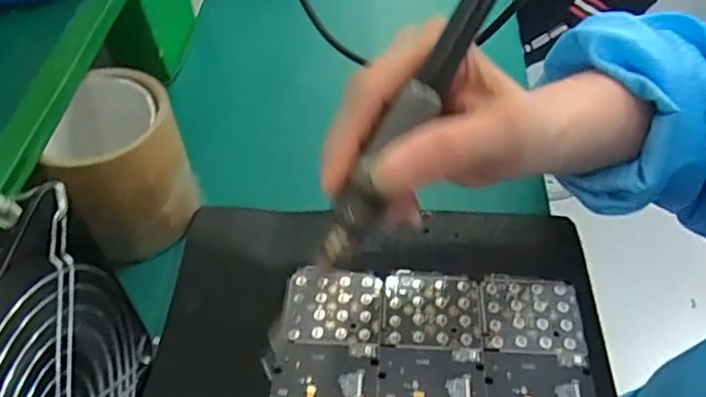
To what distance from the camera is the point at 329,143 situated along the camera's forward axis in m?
0.23

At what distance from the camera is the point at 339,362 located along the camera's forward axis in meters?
0.32

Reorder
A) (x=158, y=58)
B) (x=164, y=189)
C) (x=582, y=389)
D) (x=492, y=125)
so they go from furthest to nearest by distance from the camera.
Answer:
(x=158, y=58) → (x=164, y=189) → (x=582, y=389) → (x=492, y=125)

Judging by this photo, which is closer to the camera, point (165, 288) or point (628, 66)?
point (628, 66)

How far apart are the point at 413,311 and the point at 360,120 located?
0.483ft

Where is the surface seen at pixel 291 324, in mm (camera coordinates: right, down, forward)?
(-34, 70, 334)

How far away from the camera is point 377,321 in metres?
0.33

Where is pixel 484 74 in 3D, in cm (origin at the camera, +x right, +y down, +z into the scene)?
(5.3, -5.0, 23.9)

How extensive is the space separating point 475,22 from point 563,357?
18.7 centimetres

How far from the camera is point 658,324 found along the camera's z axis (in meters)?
1.12

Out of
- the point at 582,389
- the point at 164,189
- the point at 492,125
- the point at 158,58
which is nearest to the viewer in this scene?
the point at 492,125

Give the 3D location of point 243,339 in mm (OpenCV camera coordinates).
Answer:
(-61, 78, 332)

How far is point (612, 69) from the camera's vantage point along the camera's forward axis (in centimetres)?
32.0

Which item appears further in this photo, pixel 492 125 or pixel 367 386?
pixel 367 386

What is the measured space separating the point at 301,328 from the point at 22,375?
14.6 cm

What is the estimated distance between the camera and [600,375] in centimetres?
31.4

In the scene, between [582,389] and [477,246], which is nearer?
[582,389]

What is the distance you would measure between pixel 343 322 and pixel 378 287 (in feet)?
0.10

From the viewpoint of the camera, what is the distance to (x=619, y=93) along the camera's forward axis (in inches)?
12.65

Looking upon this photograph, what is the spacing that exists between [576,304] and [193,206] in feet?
0.82

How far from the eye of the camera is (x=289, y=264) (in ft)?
1.19

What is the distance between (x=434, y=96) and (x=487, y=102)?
2.4 cm

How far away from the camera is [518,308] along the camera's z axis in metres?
0.34
